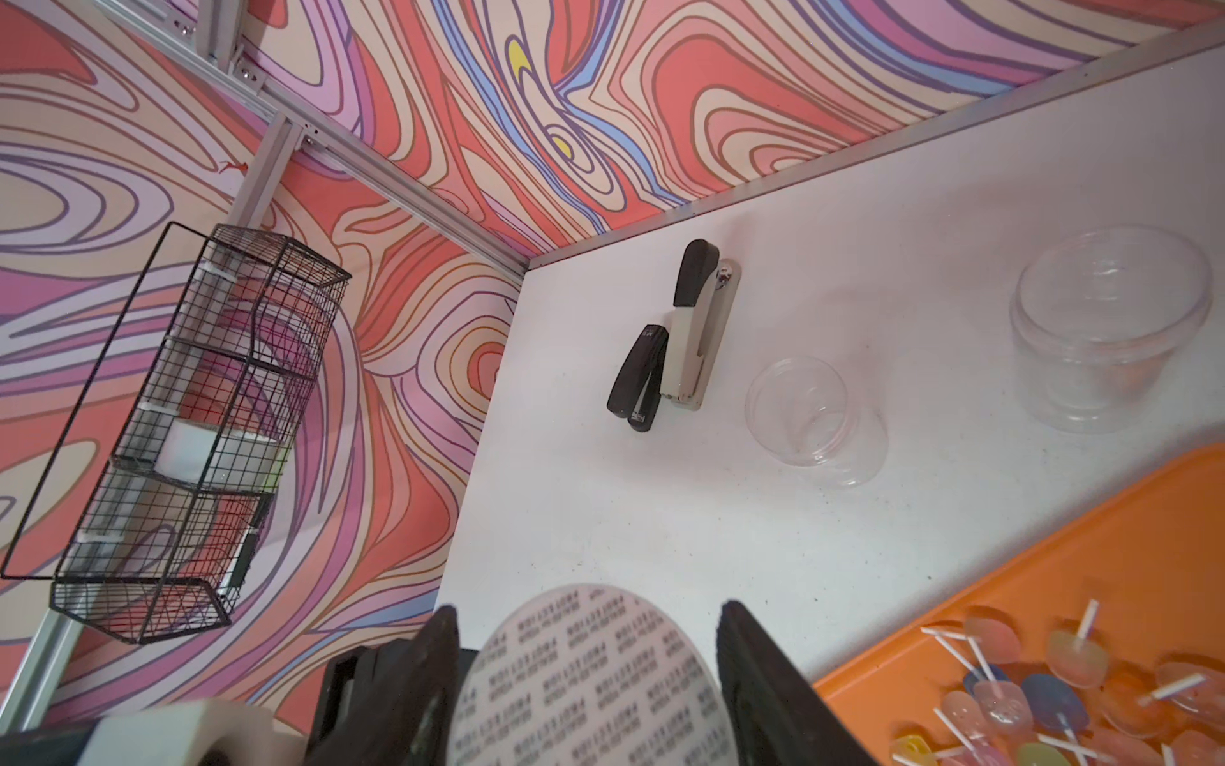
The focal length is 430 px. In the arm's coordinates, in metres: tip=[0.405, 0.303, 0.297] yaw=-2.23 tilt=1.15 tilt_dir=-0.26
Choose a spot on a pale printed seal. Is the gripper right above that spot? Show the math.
Pale printed seal: pixel (584, 676)
Going straight down, the gripper lands at: (594, 627)
Error right in the image ≈ 0.009 m, ignoring height (the point only appears left of the landing spot because of the viewpoint)
Error up in the image ≈ -0.008 m
Image right, in the arm's axes = (cos(yaw), sin(yaw)) = (cos(-2.23), sin(-2.23)) = (-0.612, -0.790)
Image up, in the arm's axes = (-sin(yaw), cos(yaw)) = (0.790, -0.612)
Move = error right × image right + error up × image up = 0.009 × (-0.612, -0.790) + (-0.008) × (0.790, -0.612) = (-0.012, -0.002) m
New position = tip + move = (0.405, 0.303) + (-0.012, -0.002) = (0.393, 0.301) m
Distance to move = √((-0.012)² + (-0.002)²) = 0.012 m
Lined up (within 0.02 m)? 0.012 < 0.02, so yes
